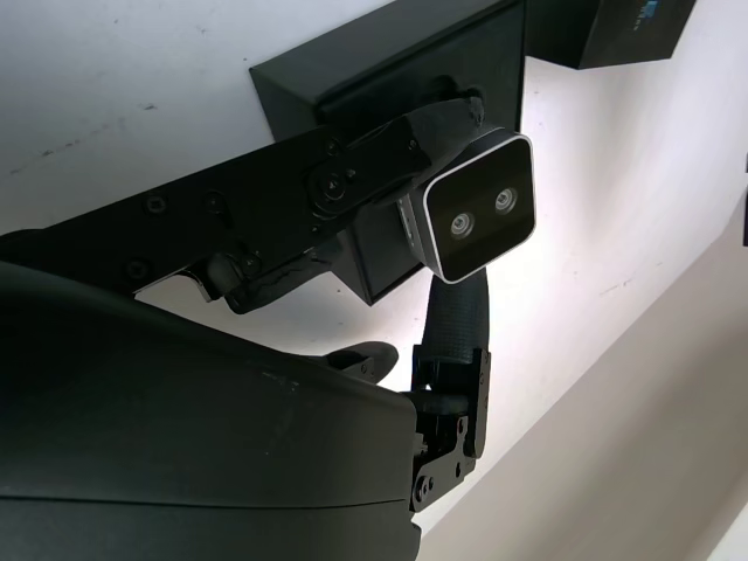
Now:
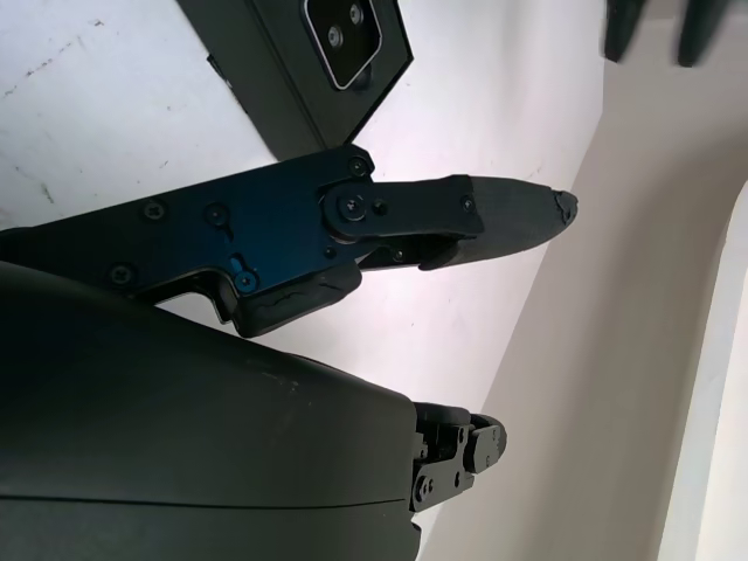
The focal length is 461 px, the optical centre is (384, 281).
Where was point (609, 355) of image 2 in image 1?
[623, 492]
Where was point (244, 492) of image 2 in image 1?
on the gripper
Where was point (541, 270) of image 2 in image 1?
[588, 375]
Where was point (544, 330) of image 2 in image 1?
[565, 436]
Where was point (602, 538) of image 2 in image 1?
out of view
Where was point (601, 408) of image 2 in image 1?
[591, 544]
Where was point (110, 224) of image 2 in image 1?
on the gripper
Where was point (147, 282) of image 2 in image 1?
on the gripper
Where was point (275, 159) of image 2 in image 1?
hidden
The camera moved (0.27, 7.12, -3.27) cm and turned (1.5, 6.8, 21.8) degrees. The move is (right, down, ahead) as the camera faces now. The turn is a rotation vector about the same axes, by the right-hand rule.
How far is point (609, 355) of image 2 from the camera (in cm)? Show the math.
Same point in image 1: (623, 492)
Lens distortion: small
Corrected for the turn = (623, 492) rotated by (-1.5, -6.8, -21.8) degrees = (619, 404)
Shift in y = 404 − 355 = 49 px
Pixels from centre = 404 − 281 = 123 px
Depth = (focal length × move down − pixels from centre × move ahead) / shift = (461 × 7.12 − 123 × (-3.27)) / 49 = (3282.32 − (-402.21)) / 49 = 3684.53 / 49 = 75.2 cm
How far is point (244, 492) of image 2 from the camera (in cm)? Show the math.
Same point in image 1: it moves with the camera, so can't triangulate
Depth by eye ≈ 6.5 cm
